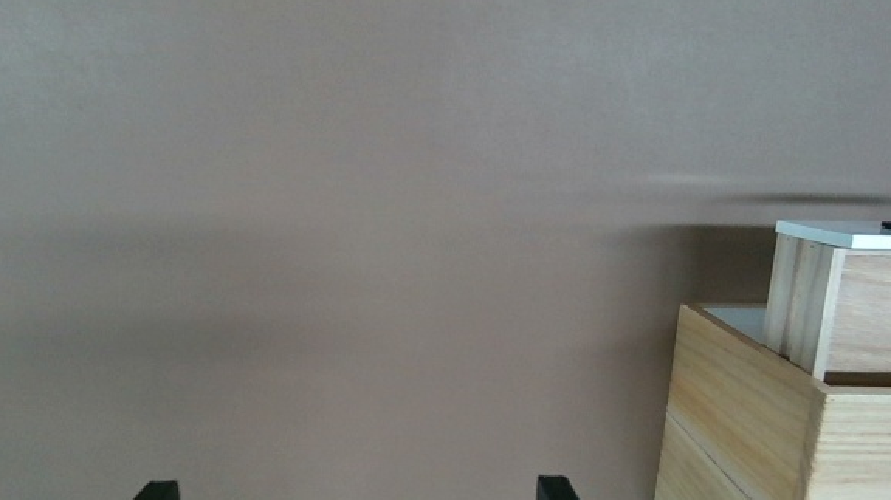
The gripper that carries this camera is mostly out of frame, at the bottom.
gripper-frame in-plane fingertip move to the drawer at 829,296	29.5 cm to the right, 1.9 cm up.
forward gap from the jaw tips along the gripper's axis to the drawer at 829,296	23.3 cm.
